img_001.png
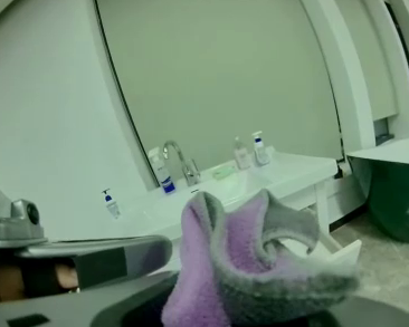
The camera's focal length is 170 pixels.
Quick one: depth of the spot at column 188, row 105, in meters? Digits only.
1.082
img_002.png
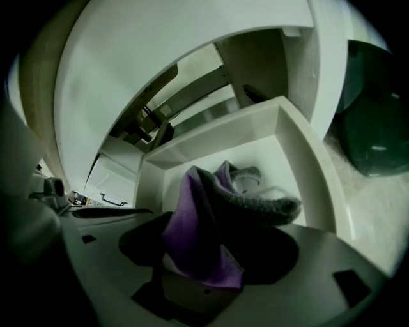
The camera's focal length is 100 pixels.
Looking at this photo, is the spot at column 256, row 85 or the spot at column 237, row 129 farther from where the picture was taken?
spot at column 256, row 85
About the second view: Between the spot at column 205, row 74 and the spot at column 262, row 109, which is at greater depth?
spot at column 205, row 74
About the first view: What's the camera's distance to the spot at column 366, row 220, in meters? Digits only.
0.963
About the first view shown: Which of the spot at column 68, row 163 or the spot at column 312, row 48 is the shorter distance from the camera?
spot at column 68, row 163
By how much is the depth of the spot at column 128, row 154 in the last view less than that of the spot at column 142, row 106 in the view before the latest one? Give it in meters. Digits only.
0.896
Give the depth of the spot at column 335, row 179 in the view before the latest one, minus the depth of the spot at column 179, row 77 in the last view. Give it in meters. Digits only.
0.688
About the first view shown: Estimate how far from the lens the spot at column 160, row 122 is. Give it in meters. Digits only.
1.079
